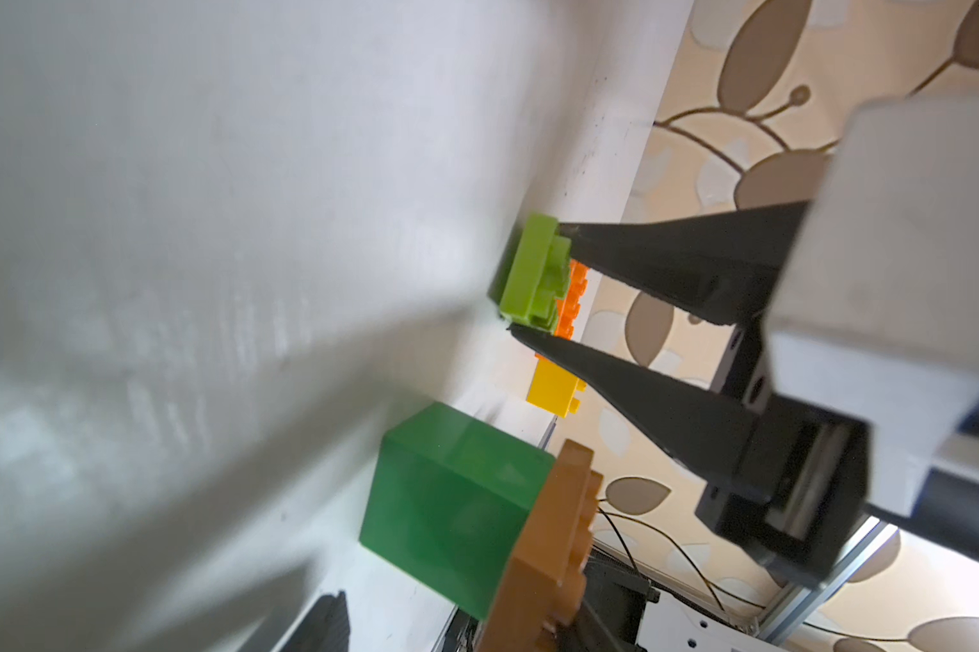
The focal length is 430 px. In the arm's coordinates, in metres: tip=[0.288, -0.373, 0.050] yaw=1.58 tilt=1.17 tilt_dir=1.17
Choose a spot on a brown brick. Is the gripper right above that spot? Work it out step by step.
Brown brick: pixel (539, 576)
Where the gripper would land: (338, 554)
Error right in the image ~ 0.005 m
Error up in the image ~ 0.028 m, after correcting for the viewing angle (in raw pixels, the point is below the landing spot)
Image right, in the arm's axes = (cos(yaw), sin(yaw)) = (cos(1.58), sin(1.58)) = (-0.009, 1.000)
Image up, in the arm's axes = (-sin(yaw), cos(yaw)) = (-1.000, -0.009)
Move = error right * image right + error up * image up = 0.005 * (-0.009, 1.000) + 0.028 * (-1.000, -0.009) = (-0.028, 0.005) m
Target = tip + move = (0.288, -0.373) + (-0.028, 0.005) = (0.260, -0.368) m
Length of the move = sqrt((-0.028)**2 + 0.005**2) = 0.028 m
Lined up (within 0.02 m)? 0.028 >= 0.02, so no
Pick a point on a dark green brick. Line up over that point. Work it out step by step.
Dark green brick: pixel (453, 506)
Where the gripper would land: (338, 554)
Error right in the image ~ 0.017 m
Error up in the image ~ 0.010 m
Image right, in the arm's axes = (cos(yaw), sin(yaw)) = (cos(1.58), sin(1.58)) = (-0.009, 1.000)
Image up, in the arm's axes = (-sin(yaw), cos(yaw)) = (-1.000, -0.009)
Move = error right * image right + error up * image up = 0.017 * (-0.009, 1.000) + 0.010 * (-1.000, -0.009) = (-0.010, 0.017) m
Target = tip + move = (0.288, -0.373) + (-0.010, 0.017) = (0.278, -0.356) m
Length of the move = sqrt((-0.010)**2 + 0.017**2) = 0.01972 m
Lined up to begin with (within 0.02 m)? 0.01972 < 0.02, so yes
